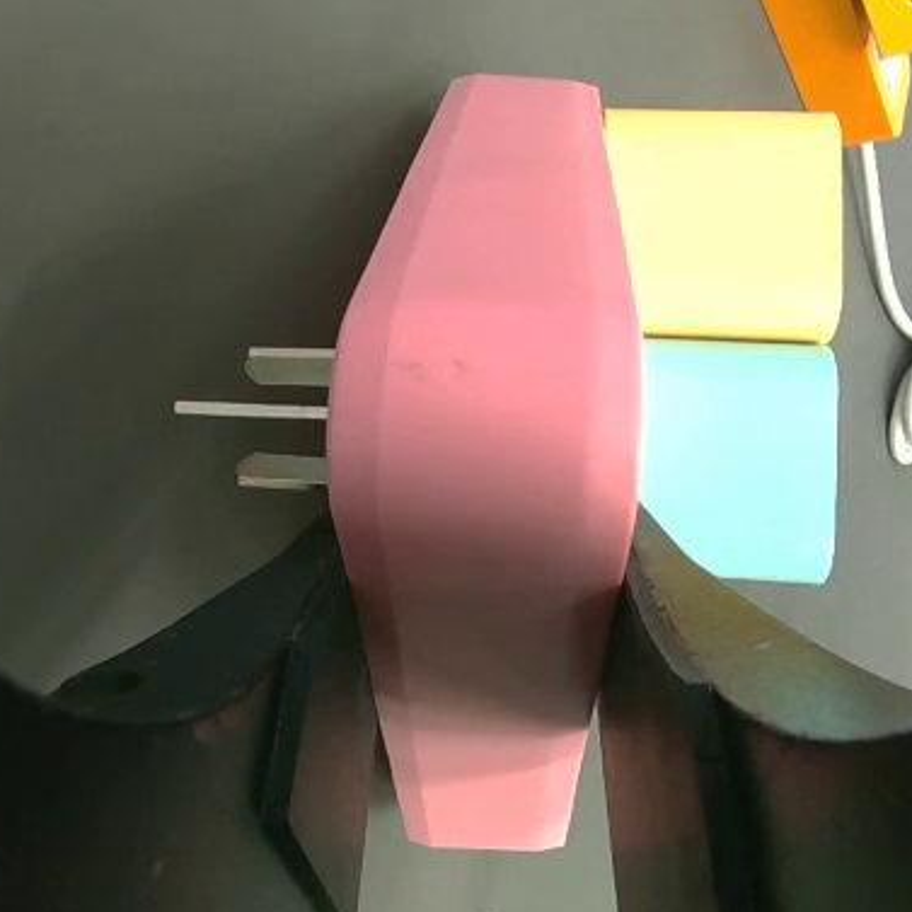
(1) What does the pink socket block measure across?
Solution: Approximately 0.031 m
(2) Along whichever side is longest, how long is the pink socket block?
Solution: Approximately 0.135 m
